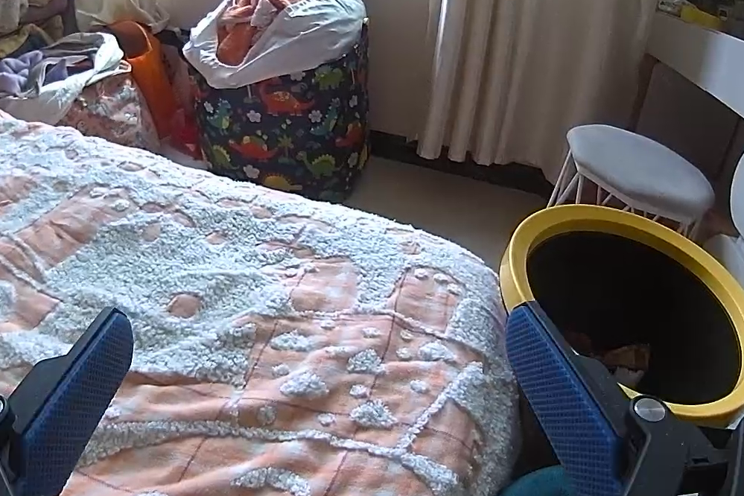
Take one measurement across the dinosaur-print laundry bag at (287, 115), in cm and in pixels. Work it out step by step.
Real size ≈ 49.9 cm
Edge pixels: (197, 122), (367, 109)
Size in pixels = √((367 − 197)² + (122 − 109)²) = 170 px
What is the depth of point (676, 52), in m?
0.897
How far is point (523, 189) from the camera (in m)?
1.462
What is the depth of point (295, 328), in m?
0.293
